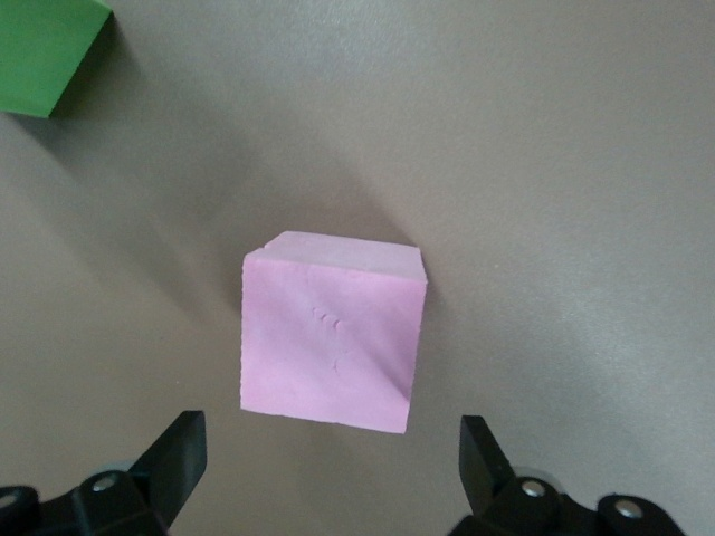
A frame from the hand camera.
[request] With y pointing up, when moving the mouse from the green block @ (48, 36) to the pink block @ (333, 304), is the vertical offset positive or negative?
1. negative
2. positive
[reply] 1. negative
[request] Suppose a bug flipped the camera feed horizontally. Would the green block @ (48, 36) then show up to the left or right of the pink block @ (333, 304)?
1. left
2. right
[reply] 2. right
[request] Which way would a fan aimed from the pink block @ (333, 304) at the green block @ (48, 36) push the air, left or right as seen by the camera?
1. right
2. left
[reply] 2. left
